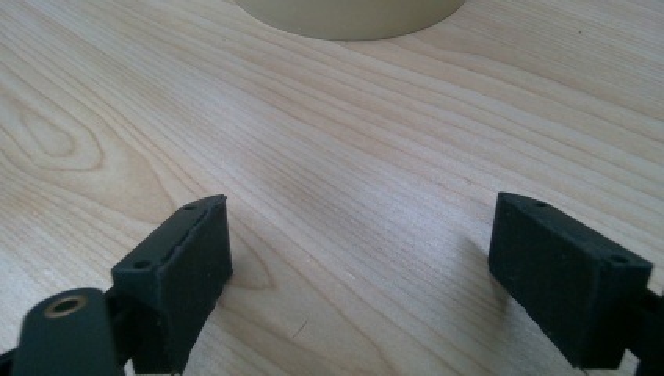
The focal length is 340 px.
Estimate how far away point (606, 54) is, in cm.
14.6
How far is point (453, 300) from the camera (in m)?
0.10
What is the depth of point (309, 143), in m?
0.12
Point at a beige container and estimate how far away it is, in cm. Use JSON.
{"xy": [340, 19], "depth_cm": 14.1}
